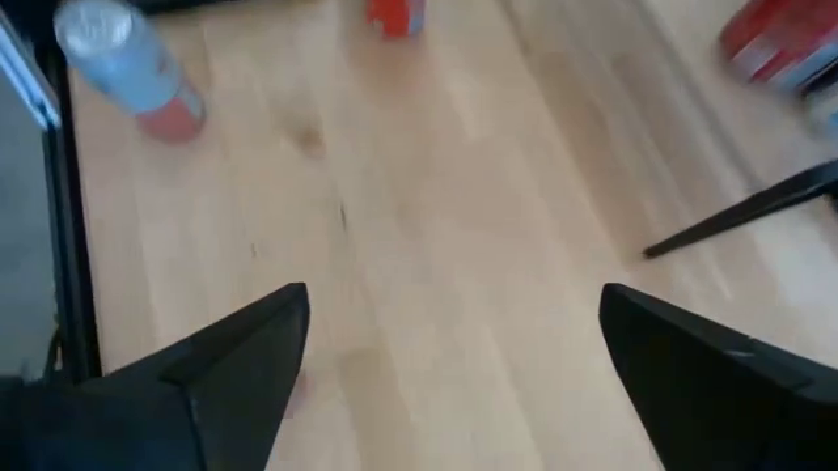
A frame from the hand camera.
<question>What's the spacing between the jaw tips and the red can at 402,26?</question>
<answer>0.414 m</answer>
